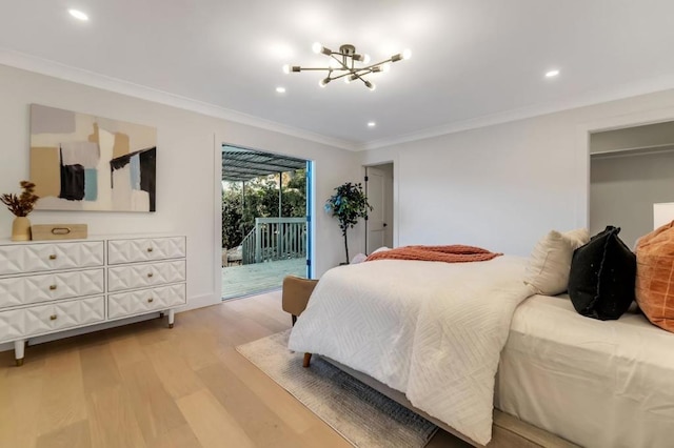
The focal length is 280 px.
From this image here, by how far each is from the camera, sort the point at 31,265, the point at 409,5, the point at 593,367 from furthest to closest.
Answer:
1. the point at 31,265
2. the point at 409,5
3. the point at 593,367

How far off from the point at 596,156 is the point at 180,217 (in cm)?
589

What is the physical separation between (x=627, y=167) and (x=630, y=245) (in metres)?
1.15

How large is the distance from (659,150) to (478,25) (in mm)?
3915

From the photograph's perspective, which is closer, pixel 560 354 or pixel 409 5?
pixel 560 354

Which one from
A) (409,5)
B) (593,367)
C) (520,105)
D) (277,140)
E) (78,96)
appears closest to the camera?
(593,367)

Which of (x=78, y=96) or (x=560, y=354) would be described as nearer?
(x=560, y=354)

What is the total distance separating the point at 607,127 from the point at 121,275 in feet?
16.9

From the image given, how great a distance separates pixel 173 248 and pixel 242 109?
193cm

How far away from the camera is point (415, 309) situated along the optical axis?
1440mm

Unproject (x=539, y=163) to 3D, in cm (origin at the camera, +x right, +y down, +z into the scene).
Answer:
(252, -75, 346)

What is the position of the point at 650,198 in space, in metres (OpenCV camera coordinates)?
(4.44, -0.37, 3.95)

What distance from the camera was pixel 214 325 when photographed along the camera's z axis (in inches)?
114

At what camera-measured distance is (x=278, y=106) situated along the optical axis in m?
3.46

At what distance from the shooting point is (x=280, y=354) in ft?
7.50

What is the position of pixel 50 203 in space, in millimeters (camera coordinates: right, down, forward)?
(-2541, -182, 2465)

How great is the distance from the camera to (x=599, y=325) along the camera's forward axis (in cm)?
111

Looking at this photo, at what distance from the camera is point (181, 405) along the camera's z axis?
5.55ft

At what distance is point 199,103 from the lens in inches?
131

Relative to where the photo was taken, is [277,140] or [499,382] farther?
[277,140]

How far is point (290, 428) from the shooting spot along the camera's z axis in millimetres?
1524

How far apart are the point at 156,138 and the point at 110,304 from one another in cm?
176

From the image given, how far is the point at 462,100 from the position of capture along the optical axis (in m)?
3.28
